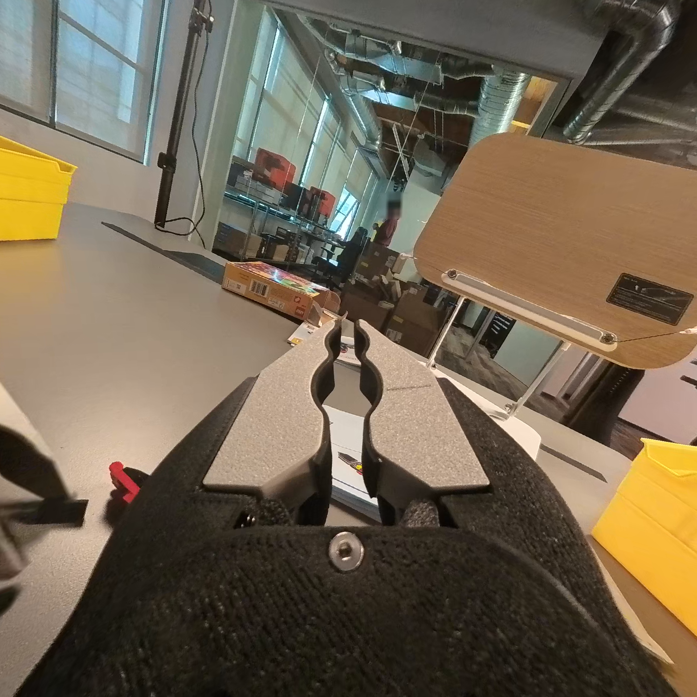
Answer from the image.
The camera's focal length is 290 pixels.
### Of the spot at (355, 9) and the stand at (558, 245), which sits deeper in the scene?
The spot at (355, 9).

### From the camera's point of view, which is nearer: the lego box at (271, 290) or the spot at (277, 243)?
The lego box at (271, 290).

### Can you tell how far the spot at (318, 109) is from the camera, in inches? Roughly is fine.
190 inches.

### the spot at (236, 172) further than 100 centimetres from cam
Yep.

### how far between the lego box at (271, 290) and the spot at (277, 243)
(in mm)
4195 millimetres.

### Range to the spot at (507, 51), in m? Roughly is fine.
2.14 metres.

